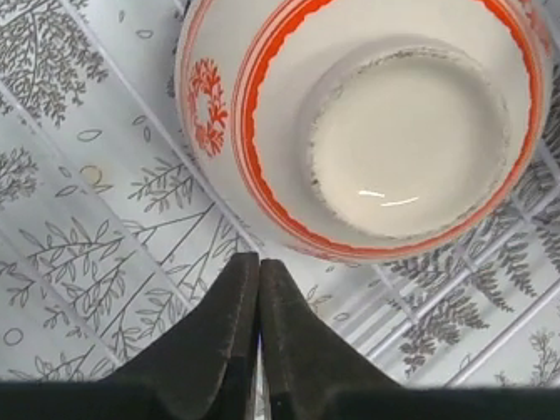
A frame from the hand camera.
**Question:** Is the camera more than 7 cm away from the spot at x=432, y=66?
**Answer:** yes

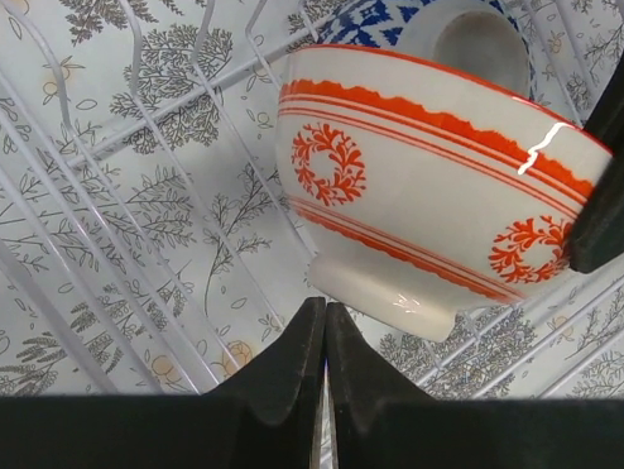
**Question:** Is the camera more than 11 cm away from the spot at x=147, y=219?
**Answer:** yes

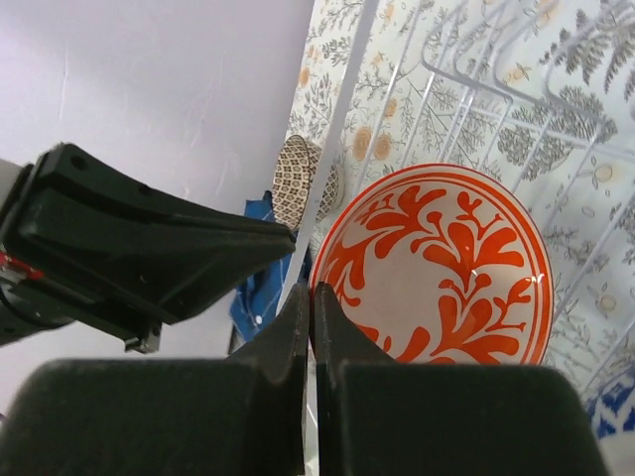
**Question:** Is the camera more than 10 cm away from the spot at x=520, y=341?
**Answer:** yes

